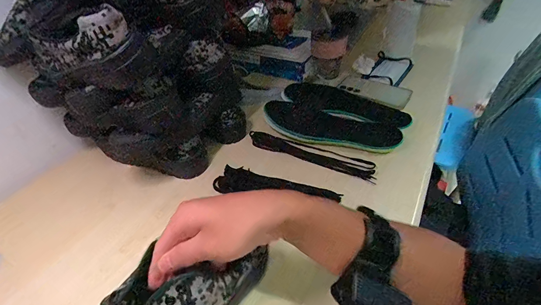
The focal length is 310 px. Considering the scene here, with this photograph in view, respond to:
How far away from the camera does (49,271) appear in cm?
39.8

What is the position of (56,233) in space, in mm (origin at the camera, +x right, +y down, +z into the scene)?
(-310, 117, 442)

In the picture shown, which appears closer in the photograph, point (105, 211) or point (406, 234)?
point (406, 234)

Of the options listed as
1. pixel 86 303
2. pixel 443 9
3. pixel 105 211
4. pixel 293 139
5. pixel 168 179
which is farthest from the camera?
pixel 443 9

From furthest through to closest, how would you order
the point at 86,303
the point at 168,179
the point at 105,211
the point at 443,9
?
1. the point at 443,9
2. the point at 168,179
3. the point at 105,211
4. the point at 86,303

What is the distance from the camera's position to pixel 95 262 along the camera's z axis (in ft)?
1.321

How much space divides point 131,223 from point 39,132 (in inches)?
10.31

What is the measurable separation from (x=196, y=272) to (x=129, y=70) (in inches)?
11.59

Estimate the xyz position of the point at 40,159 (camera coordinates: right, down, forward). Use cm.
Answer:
(-40.3, 1.3, 53.5)

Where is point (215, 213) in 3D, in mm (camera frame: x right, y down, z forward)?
(-48, 53, 266)

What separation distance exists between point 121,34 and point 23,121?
1.093 feet

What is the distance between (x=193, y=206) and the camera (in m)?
0.275

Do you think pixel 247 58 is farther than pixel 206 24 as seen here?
Yes

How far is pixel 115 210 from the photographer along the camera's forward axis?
464 mm

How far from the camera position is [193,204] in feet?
0.909

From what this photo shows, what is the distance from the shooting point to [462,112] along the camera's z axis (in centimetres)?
107.7

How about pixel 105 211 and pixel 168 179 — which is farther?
pixel 168 179

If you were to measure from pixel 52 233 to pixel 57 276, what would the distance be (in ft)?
0.251

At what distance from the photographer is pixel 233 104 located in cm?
55.5

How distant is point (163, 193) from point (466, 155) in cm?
88.1

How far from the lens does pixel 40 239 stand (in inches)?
17.13

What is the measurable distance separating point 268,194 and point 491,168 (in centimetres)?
100.7

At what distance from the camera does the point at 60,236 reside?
438mm
